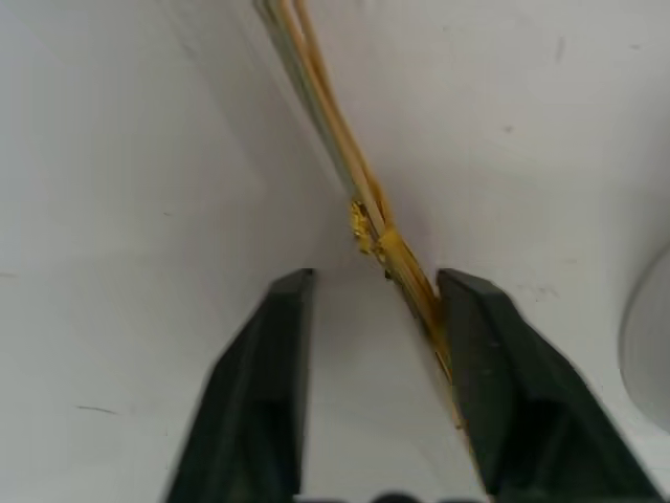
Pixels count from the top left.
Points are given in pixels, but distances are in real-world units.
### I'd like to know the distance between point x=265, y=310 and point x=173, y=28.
66 mm

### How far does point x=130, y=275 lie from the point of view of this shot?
106 mm

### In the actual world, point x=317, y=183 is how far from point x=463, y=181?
39 mm

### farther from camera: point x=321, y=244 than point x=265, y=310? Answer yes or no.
yes

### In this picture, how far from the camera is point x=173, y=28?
91 mm

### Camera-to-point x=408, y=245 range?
106 mm

